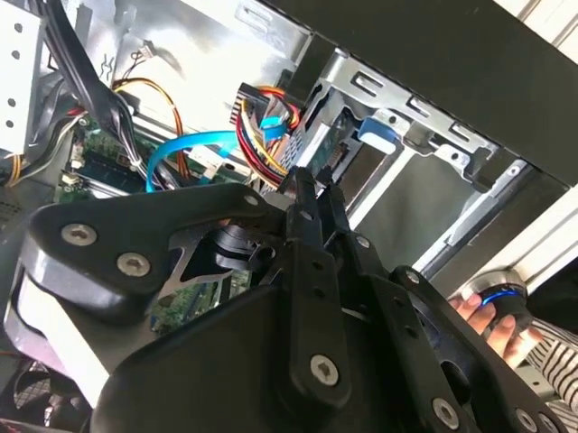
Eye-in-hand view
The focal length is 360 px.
Question: Is the spot at (336, 207) less than 7 centimeters away from where the picture was taken? Answer in JSON.
Answer: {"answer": false}

Question: How much is the distance from the spot at (402, 208) to the spot at (336, 207)? (Unit: centimetres) Answer in JSON.
Answer: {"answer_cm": 13.4}

Question: Less than 20 centimeters between the lens and the spot at (49, 170)? Answer in JSON.
Answer: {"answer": false}

